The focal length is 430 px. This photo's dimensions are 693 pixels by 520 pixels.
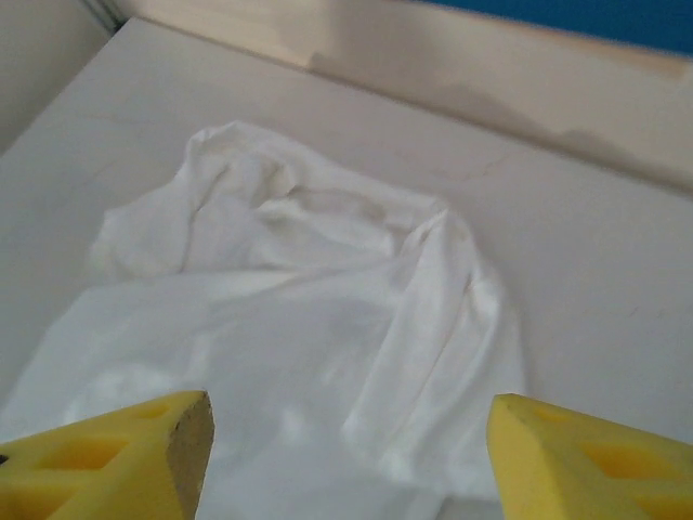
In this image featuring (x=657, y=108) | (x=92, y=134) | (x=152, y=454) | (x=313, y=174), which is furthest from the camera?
(x=92, y=134)

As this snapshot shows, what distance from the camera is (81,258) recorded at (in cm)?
50.7

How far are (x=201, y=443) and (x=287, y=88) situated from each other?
20.17 inches

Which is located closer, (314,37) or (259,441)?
(259,441)

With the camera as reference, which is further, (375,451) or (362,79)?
(362,79)

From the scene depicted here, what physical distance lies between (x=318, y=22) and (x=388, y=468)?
43.8 cm

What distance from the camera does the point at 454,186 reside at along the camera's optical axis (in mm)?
420

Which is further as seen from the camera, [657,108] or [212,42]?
[212,42]

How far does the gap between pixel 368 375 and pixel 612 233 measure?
244mm

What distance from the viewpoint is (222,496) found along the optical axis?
1.177 ft

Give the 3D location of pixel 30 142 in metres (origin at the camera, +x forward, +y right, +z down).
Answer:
(0.622, -0.463, -0.174)

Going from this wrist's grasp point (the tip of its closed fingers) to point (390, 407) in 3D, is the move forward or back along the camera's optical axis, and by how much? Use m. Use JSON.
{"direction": "forward", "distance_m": 0.261}

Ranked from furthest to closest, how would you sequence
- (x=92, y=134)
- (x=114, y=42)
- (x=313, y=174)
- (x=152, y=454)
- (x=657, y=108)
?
(x=114, y=42) → (x=92, y=134) → (x=313, y=174) → (x=657, y=108) → (x=152, y=454)

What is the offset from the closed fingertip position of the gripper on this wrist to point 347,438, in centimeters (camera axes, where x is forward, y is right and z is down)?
(26.0, 0.1, 11.5)

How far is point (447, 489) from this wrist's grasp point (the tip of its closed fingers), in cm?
27.8

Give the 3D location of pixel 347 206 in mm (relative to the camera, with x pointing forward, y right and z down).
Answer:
(442, 3, -56)

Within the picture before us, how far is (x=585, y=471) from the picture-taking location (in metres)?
0.061

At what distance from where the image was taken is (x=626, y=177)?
0.381 metres

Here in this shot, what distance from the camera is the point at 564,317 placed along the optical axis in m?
0.348

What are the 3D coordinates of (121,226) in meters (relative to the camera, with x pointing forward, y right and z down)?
(0.510, -0.268, -0.040)

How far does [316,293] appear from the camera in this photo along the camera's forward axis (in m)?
0.412

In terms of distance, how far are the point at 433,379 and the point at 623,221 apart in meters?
0.214

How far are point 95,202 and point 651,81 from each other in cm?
58.9

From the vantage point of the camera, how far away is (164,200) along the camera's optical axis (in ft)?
1.670

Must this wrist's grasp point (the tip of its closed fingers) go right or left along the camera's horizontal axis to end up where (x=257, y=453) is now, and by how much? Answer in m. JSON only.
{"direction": "left", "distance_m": 0.077}

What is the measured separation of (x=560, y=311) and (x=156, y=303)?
39.4 cm

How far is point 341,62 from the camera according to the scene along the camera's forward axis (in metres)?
0.484
